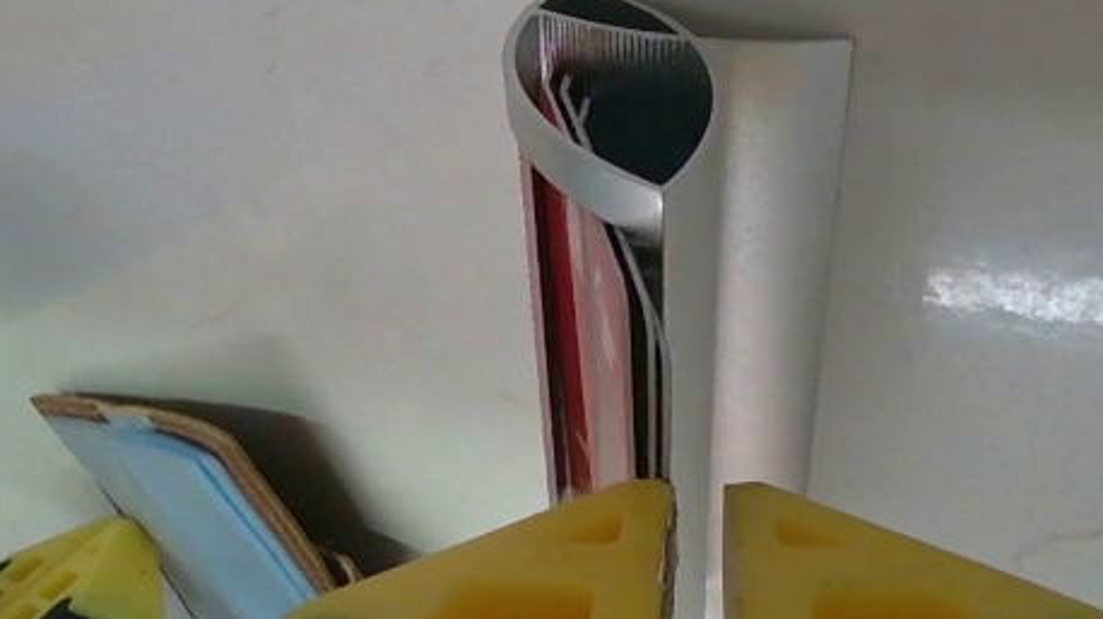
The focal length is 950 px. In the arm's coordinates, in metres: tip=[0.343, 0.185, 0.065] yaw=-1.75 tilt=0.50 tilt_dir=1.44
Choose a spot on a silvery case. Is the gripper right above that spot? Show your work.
Silvery case: at (764, 261)
Where the gripper would land: (874, 274)
Offset right in the image ≈ -0.014 m
Offset up in the image ≈ 0.003 m
Image right, in the arm's axes = (cos(yaw), sin(yaw)) = (cos(-1.75), sin(-1.75)) = (-0.178, -0.984)
Image up, in the arm's axes = (-sin(yaw), cos(yaw)) = (0.984, -0.178)
Move = offset right × image right + offset up × image up = -0.014 × (-0.178, -0.984) + 0.003 × (0.984, -0.178) = (0.005, 0.013) m
New position = tip + move = (0.343, 0.185) + (0.005, 0.013) = (0.348, 0.198) m
Length of the move = √(0.005² + 0.013²) = 0.014 m
Lined up (within 0.02 m)? 0.014 < 0.02, so yes
